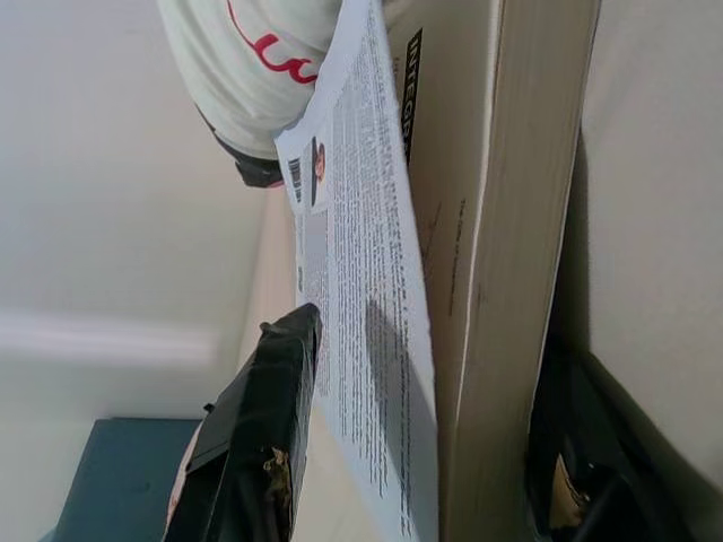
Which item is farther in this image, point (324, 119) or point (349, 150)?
point (324, 119)

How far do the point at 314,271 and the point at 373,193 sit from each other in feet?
0.317

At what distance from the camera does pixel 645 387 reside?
2.85 inches

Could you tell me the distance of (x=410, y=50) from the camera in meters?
0.120

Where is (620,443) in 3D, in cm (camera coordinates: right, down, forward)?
(3.8, 2.6, 6.6)

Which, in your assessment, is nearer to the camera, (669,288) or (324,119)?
(669,288)

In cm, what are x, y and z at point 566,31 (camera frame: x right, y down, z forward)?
(3.3, -3.7, 7.4)

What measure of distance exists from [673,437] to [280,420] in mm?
59

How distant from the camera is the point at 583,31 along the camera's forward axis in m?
0.076

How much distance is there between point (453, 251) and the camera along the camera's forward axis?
0.079 metres

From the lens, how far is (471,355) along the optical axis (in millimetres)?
74

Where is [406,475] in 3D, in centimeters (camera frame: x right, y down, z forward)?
(1.0, 4.3, 9.3)

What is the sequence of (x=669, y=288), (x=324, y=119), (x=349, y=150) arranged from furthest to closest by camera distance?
(x=324, y=119) > (x=349, y=150) > (x=669, y=288)

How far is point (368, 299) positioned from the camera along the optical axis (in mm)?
124

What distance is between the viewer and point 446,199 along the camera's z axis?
8.3 centimetres

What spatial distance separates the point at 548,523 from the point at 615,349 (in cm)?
3.0

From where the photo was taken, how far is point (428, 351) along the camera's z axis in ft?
0.255

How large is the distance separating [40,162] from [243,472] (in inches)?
40.42

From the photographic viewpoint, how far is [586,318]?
0.269 feet

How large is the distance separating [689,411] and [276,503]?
0.202ft

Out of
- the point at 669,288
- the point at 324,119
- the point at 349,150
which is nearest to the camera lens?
the point at 669,288

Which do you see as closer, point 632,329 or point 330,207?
point 632,329
